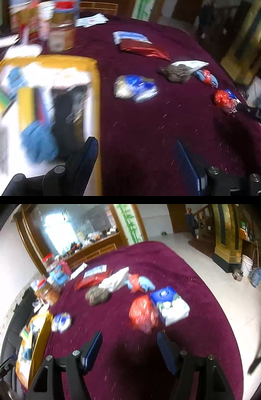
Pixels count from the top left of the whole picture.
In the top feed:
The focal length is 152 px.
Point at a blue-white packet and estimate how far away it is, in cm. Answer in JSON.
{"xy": [136, 88], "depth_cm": 30.4}
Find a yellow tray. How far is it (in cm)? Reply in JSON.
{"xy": [96, 107], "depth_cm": 22.3}
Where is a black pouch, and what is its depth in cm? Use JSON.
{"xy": [67, 112], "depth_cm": 20.4}
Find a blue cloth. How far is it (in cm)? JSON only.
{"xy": [38, 141], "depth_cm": 16.7}
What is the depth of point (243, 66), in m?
1.79
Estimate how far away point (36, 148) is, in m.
0.16
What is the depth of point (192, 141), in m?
0.28
